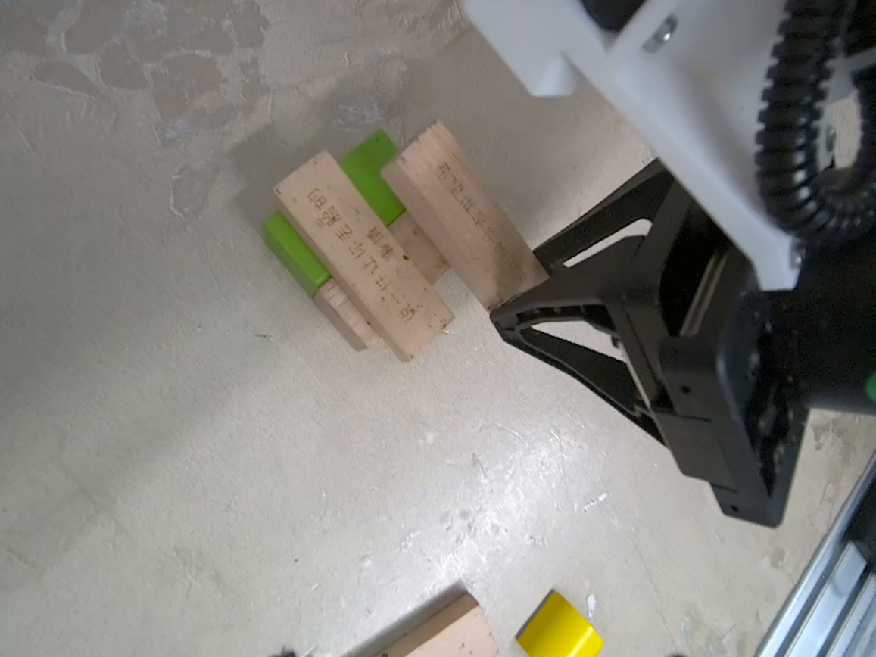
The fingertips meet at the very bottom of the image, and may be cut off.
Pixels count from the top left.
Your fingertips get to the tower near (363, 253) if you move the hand 4.0 centimetres to the left, 3.2 centimetres up and 12.1 centimetres forward.
